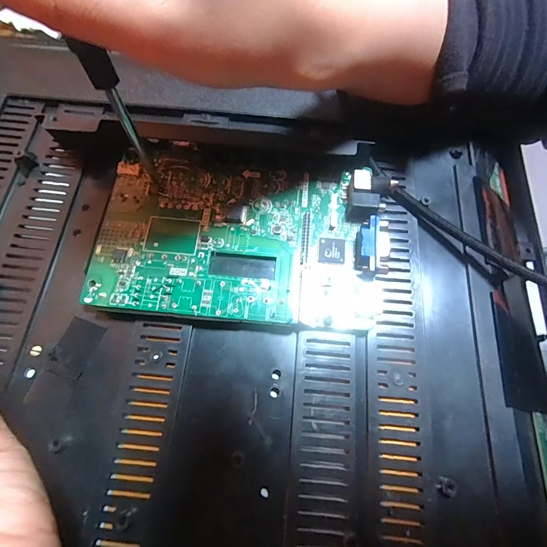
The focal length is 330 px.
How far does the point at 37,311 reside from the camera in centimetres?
17.2

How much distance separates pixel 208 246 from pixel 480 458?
0.16 m

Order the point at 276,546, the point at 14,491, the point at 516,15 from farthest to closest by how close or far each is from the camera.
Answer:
the point at 516,15
the point at 276,546
the point at 14,491

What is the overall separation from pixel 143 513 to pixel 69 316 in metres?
0.10

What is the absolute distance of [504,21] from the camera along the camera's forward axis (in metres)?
0.16

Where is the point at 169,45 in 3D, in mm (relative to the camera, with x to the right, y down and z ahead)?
(-31, -68, 100)

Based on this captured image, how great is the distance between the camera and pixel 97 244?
17.6 cm

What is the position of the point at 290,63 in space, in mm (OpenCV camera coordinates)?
(6, -79, 124)

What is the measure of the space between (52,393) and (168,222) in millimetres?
100

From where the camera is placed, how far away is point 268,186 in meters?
0.19

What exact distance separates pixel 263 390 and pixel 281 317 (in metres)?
0.04

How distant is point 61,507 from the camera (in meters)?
0.14

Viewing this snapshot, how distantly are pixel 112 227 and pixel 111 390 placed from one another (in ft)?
0.28

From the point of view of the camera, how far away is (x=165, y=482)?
145mm

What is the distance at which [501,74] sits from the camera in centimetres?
17.6

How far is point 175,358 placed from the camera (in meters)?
0.16

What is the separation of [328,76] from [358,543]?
0.20 metres

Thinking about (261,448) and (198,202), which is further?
(198,202)

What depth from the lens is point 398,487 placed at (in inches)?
5.75

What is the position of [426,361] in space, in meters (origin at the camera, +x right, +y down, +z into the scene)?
(0.076, 0.044, 0.165)

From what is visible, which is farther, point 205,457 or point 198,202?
point 198,202

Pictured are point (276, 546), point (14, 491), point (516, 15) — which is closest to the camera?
point (14, 491)

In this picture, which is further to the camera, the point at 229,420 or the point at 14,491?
the point at 229,420
